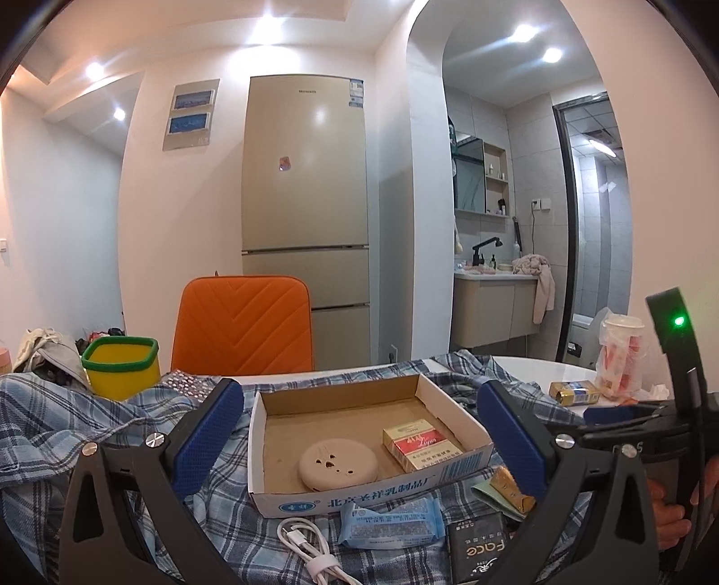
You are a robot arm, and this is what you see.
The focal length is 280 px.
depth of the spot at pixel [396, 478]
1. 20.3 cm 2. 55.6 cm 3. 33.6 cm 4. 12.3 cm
1
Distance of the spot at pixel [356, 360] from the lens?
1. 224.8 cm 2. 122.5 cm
2
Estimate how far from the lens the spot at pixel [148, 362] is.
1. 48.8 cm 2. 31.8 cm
2
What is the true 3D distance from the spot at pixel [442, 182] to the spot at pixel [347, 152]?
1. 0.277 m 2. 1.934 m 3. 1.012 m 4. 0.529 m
4
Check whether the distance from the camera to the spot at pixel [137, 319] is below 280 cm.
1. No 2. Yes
2
